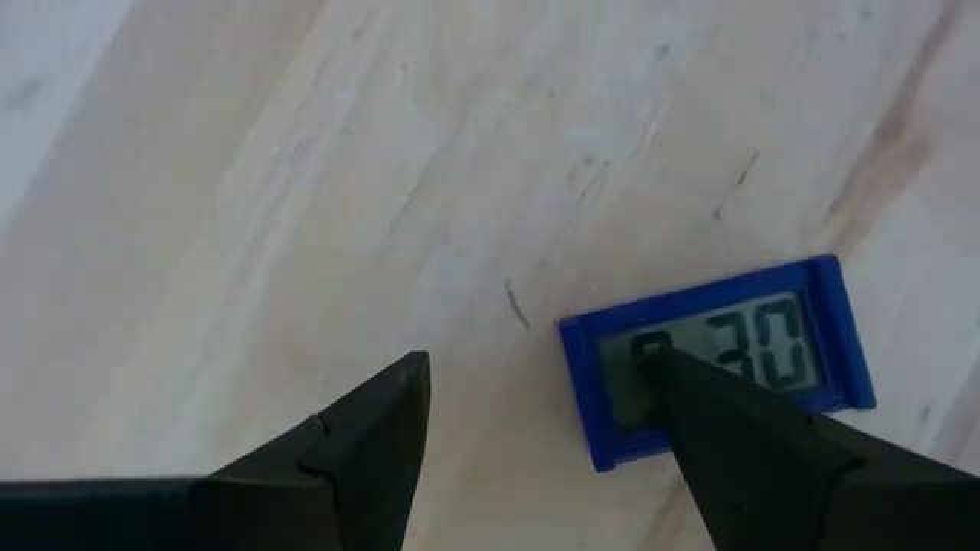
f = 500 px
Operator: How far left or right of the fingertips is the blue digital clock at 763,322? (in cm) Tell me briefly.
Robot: Best guess: 5 cm to the right.
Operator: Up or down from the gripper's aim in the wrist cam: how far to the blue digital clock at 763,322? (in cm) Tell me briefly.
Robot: That's 1 cm up, gripper frame.
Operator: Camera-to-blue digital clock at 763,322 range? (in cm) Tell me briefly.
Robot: I'd say 11 cm.
